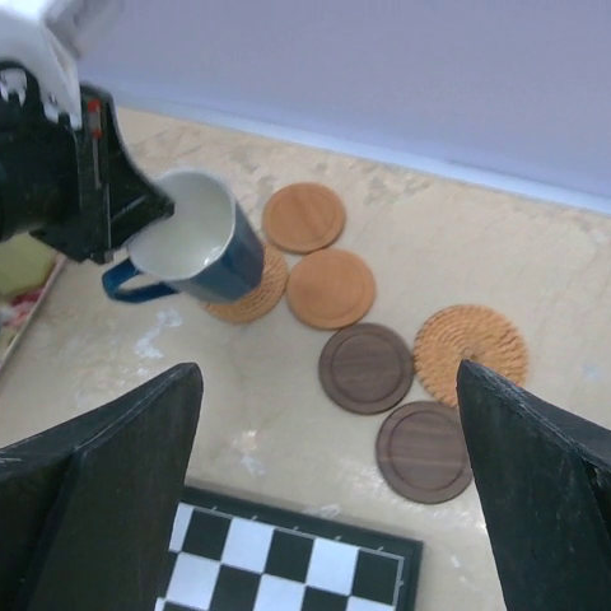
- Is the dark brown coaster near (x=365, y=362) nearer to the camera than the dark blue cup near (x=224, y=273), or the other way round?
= dark blue cup
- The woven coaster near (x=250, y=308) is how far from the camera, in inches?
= 20.0
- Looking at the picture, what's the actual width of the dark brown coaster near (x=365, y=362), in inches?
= 3.5
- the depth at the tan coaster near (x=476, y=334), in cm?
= 48.7
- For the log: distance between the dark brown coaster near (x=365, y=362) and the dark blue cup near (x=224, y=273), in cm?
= 17.7
